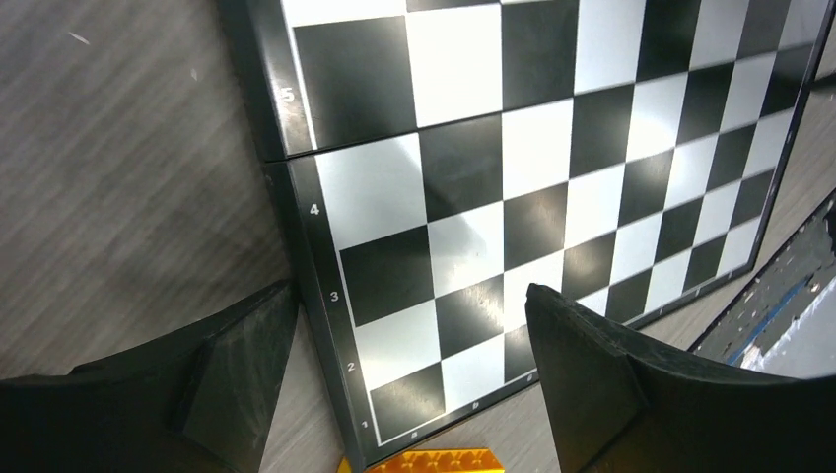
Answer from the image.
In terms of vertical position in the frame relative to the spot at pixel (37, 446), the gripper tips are further up.
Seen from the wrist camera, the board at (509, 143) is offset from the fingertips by 38 millimetres right.
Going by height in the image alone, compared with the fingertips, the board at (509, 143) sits higher.
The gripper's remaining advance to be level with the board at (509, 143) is 48 millimetres.
